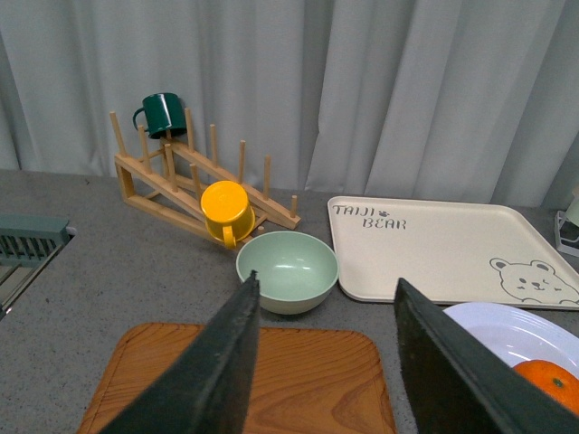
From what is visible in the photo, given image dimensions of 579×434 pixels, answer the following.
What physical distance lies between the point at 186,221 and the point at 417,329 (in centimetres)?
57.7

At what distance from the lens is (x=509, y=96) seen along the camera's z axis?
2.087ft

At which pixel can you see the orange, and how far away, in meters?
(555, 382), 0.346 meters

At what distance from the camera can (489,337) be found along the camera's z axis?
17.64 inches

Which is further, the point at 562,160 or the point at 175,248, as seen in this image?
the point at 562,160

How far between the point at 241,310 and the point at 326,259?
432 mm

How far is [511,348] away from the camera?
442 mm

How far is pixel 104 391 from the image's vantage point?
1.192 ft

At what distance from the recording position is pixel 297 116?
0.669 meters

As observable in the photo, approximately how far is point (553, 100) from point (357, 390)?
2.085 feet

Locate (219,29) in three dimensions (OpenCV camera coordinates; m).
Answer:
(-0.118, -0.327, 0.607)

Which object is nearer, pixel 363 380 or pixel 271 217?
pixel 363 380

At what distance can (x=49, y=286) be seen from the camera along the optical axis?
49.4 cm

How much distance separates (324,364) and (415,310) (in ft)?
1.158

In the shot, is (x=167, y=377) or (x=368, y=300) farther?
(x=368, y=300)

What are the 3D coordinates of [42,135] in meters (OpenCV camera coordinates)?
(-0.493, -0.175, 0.717)

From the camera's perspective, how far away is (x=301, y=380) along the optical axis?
1.277 ft

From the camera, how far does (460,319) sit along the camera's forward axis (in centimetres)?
45.4
